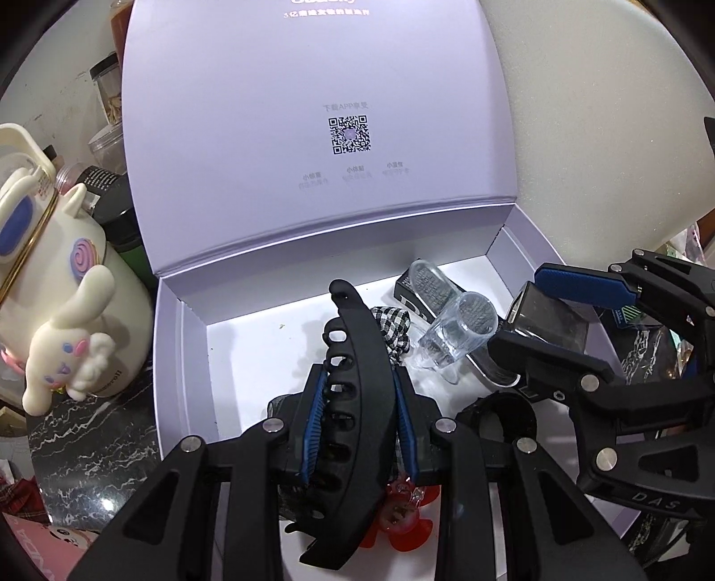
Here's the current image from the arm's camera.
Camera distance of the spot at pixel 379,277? 7.0 inches
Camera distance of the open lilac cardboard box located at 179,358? 4.5 inches
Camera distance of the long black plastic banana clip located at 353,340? 4.5 inches
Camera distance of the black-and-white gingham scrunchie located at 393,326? 5.7 inches
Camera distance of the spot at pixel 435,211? 5.6 inches
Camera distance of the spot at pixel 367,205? 5.1 inches
